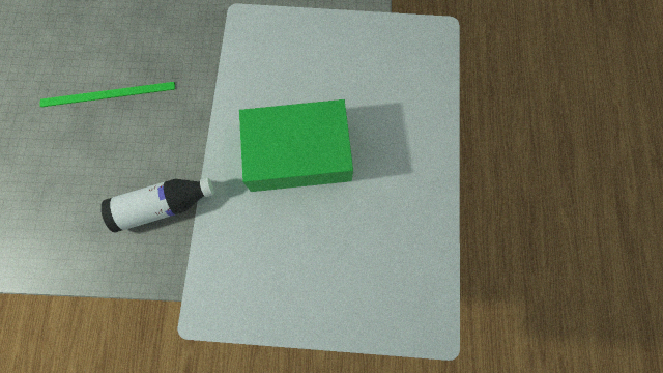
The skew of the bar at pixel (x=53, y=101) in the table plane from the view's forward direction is 83 degrees.
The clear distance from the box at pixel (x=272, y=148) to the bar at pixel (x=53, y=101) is 6in.
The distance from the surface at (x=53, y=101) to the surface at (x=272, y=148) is 17in.
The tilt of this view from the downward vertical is 15 degrees.
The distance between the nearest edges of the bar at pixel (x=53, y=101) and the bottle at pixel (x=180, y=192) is 7in.
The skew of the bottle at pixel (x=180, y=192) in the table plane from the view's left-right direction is 17 degrees.
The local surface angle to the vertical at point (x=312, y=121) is 90 degrees.
